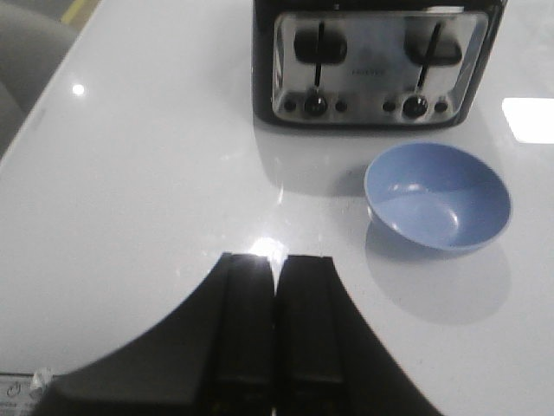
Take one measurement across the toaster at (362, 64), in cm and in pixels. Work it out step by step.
Real size ≈ 24.9 cm
Opposite edges: (253, 64), (486, 64)
Apparent size = 486 − 253 = 233 px
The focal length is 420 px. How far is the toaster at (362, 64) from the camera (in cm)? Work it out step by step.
Depth = focal length × real size ÷ apparent size = 420 × 24.9 ÷ 233 = 44.9 cm
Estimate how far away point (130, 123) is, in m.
0.555
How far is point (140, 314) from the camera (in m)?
0.388
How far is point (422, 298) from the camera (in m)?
0.396
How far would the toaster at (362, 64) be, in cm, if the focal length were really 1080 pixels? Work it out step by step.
Depth = focal length × real size ÷ apparent size = 1080 × 24.9 ÷ 233 = 115.4 cm
